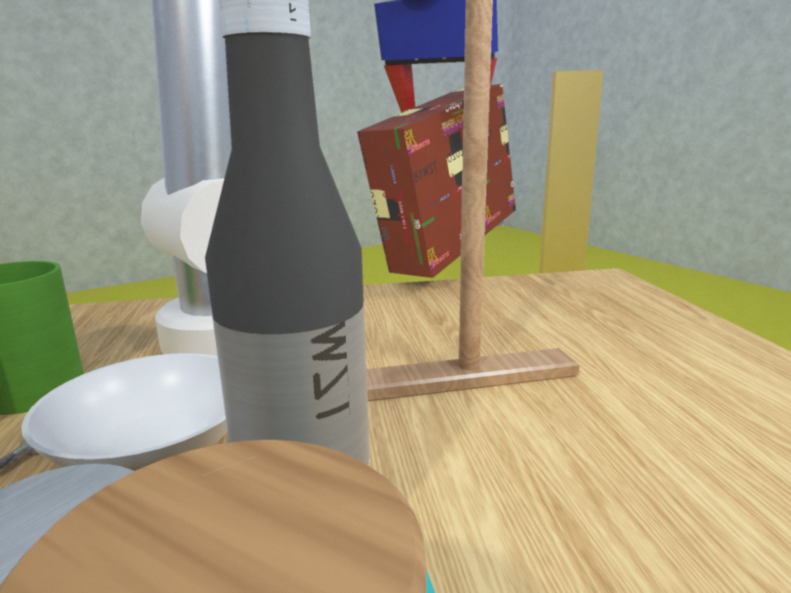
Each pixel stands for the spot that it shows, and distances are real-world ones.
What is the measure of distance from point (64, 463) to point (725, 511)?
1.066 ft

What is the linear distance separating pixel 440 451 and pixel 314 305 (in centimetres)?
16.3

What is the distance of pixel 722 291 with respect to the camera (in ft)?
9.98

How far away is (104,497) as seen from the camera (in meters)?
0.12

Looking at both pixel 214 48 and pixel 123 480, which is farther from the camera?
pixel 214 48

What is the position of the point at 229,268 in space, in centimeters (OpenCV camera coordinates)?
(-5.8, -1.0, 19.1)

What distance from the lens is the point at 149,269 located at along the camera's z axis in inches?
135.77

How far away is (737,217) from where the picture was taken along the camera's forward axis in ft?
10.47

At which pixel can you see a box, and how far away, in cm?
(432, 180), 56.1 cm

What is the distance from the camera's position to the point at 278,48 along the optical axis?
181 mm

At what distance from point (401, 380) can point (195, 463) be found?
0.26 meters

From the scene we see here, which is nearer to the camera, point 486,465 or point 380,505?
point 380,505

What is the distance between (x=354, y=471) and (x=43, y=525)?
0.17 m

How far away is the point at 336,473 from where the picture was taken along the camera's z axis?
0.412 ft

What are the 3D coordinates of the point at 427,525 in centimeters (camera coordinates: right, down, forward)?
(1.5, 11.0, 26.5)

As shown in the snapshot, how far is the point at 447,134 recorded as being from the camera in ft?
1.88

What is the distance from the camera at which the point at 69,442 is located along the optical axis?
1.038ft

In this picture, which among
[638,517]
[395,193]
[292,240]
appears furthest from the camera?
[395,193]
